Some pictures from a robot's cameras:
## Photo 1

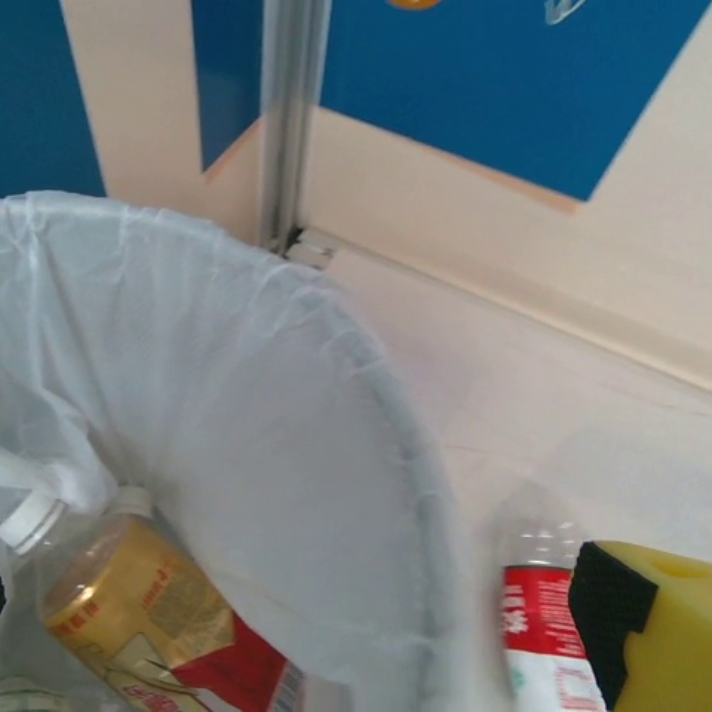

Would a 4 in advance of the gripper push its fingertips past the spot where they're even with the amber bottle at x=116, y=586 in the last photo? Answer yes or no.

no

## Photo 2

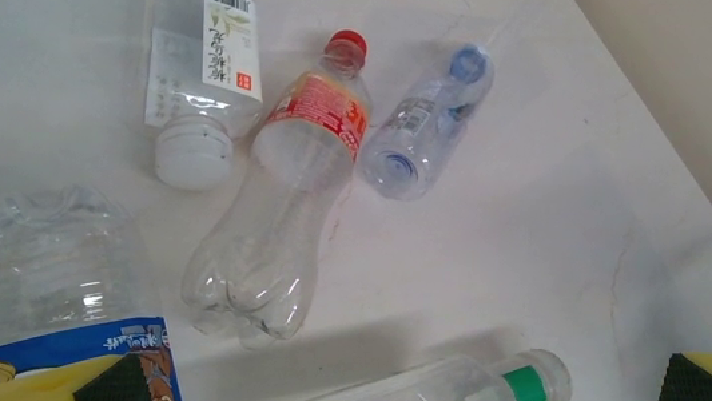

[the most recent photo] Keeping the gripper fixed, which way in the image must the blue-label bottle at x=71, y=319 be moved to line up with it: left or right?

right

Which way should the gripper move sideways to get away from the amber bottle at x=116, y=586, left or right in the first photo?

right

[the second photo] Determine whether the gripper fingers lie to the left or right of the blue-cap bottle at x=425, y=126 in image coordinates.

left

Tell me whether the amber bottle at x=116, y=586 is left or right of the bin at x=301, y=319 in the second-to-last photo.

left

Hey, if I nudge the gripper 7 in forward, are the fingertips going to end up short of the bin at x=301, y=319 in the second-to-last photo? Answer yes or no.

no

